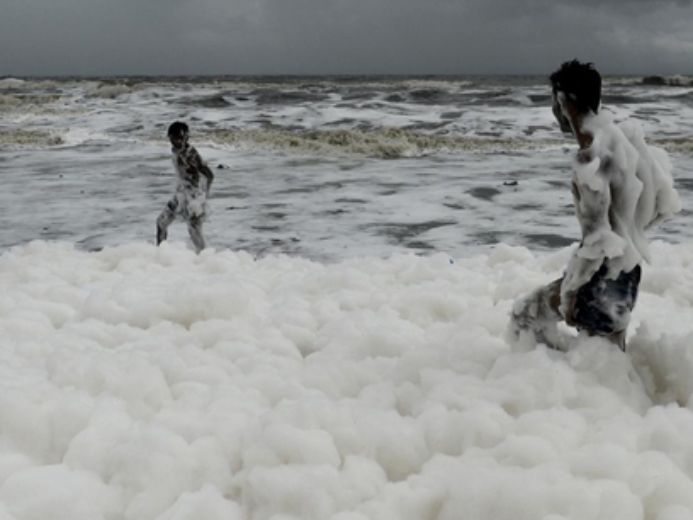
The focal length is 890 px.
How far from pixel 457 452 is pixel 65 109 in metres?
26.9

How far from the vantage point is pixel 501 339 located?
351 cm

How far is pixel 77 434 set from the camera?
2530 millimetres

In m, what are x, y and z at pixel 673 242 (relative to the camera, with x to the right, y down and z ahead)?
(2.61, -0.14, 7.64)

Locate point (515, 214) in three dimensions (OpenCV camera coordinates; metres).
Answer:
(1.58, -0.43, 8.79)

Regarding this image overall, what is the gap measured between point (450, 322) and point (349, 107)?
21.2 metres

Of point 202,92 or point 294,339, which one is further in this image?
point 202,92

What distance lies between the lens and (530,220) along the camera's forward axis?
856 centimetres

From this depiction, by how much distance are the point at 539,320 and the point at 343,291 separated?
1356mm

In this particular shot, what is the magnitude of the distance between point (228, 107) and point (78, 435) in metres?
24.2

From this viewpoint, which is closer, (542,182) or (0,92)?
(542,182)

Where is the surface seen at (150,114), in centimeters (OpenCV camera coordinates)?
(-519, -386, 2325)

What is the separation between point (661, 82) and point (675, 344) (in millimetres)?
42353

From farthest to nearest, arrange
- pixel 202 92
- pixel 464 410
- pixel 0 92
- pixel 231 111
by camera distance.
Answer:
1. pixel 0 92
2. pixel 202 92
3. pixel 231 111
4. pixel 464 410

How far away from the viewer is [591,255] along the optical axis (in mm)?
2948

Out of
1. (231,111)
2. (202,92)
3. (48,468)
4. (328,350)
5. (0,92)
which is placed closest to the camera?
(48,468)

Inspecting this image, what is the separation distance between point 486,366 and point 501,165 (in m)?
10.0

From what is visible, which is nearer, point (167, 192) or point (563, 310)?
point (563, 310)

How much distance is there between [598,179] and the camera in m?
2.94

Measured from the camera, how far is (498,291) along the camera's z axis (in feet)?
14.7

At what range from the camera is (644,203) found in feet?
10.0

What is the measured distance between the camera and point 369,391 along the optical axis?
116 inches

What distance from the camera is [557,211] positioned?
905 centimetres
